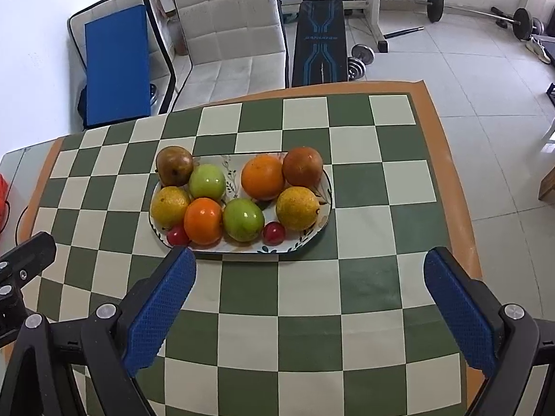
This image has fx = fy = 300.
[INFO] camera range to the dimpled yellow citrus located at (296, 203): 36 centimetres
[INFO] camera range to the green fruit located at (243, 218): 36 centimetres
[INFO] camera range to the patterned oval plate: 45 centimetres
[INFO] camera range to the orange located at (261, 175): 39 centimetres
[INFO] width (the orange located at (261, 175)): 6 centimetres
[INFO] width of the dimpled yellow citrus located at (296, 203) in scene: 5 centimetres
